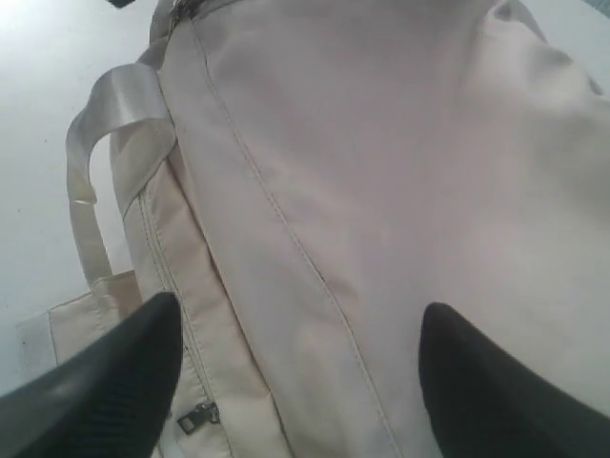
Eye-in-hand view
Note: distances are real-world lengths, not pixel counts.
The segment joining point <485, 352> and point <63, 316> has a length of 14.0 inches.
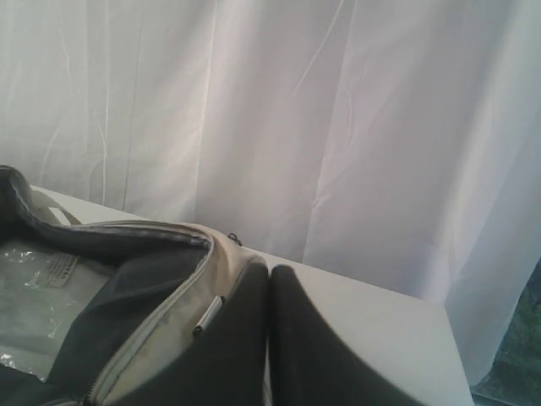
The segment joining point <46, 38> and point <330, 170> has a length of 22.2 inches.
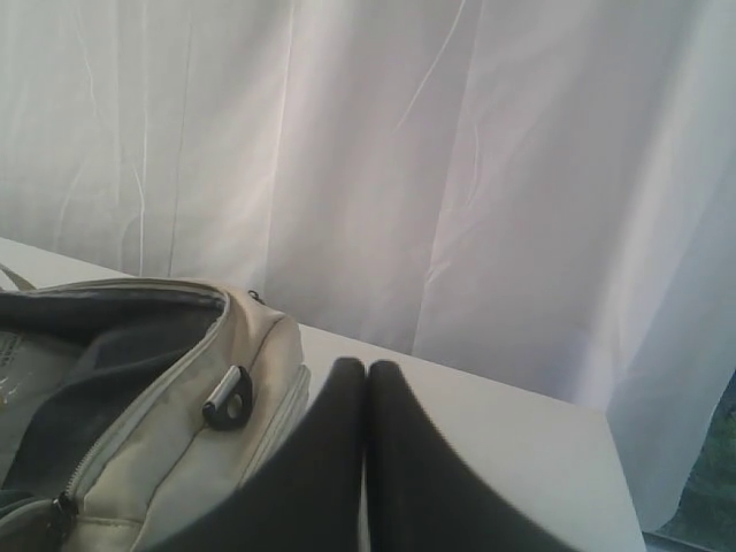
The segment joining point <675, 44> and point <564, 404> has a length of 17.2 inches.
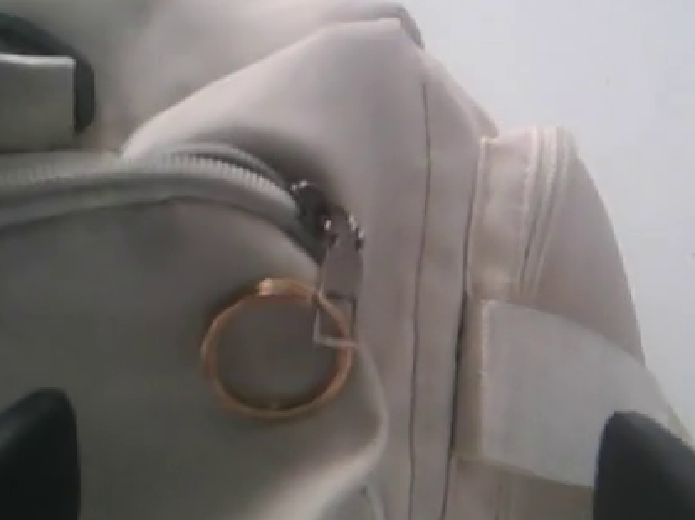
The segment joining point <531, 116> and point <682, 41> has a length of 3.9 inches.
